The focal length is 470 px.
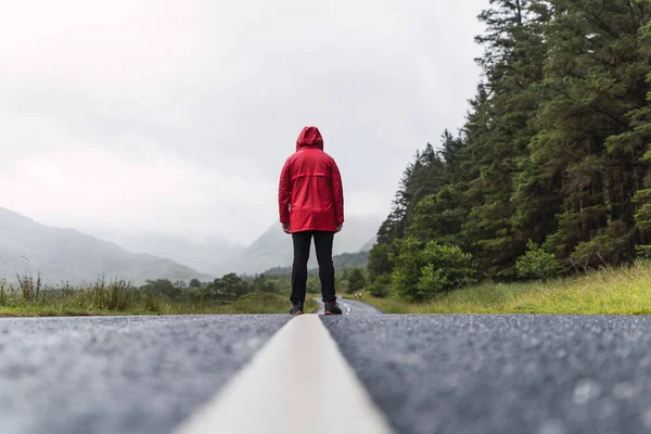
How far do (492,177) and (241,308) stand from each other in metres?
18.9

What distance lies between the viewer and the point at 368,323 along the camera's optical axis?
2.48 meters

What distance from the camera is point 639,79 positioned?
19719mm

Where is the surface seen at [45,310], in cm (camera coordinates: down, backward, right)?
(167, -837, -500)

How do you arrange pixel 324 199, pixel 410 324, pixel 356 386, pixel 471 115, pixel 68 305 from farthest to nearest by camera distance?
pixel 471 115, pixel 68 305, pixel 324 199, pixel 410 324, pixel 356 386

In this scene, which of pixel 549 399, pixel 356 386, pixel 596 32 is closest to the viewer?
pixel 549 399

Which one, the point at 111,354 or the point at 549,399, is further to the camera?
the point at 111,354

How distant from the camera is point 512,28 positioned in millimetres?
30078

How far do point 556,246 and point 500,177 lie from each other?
24.7 ft

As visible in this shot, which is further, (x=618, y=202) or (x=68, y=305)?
(x=618, y=202)

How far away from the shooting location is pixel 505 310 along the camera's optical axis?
12.0 m

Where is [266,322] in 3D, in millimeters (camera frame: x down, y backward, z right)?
(627, -2783, -350)

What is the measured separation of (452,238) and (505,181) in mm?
8702

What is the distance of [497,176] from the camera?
101ft

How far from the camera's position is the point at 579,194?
22250 mm

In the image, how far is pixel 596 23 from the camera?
20.5 metres

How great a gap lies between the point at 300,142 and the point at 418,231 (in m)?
37.4

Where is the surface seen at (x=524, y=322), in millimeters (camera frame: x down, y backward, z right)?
(606, -2689, 1140)

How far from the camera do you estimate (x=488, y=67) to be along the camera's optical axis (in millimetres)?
33469

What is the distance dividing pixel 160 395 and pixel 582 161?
78.7 ft

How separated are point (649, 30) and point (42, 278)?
64.0 ft

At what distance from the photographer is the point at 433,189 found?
54.2m

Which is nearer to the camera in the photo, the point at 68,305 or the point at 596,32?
the point at 68,305
